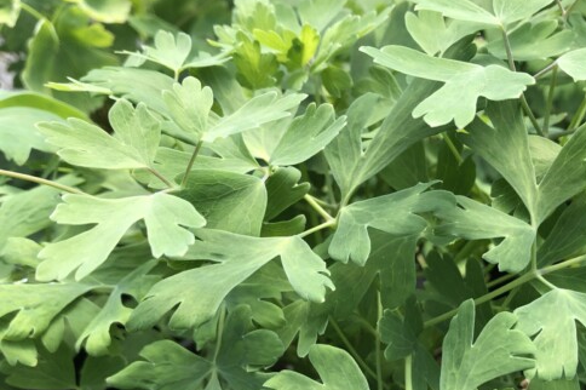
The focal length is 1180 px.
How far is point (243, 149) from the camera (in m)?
0.32
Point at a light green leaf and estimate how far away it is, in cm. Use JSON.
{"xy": [230, 275], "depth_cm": 28.0}
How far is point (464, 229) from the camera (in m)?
0.29
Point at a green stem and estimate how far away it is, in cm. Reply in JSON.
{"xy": [523, 280], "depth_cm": 30.0}
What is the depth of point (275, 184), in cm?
30.4
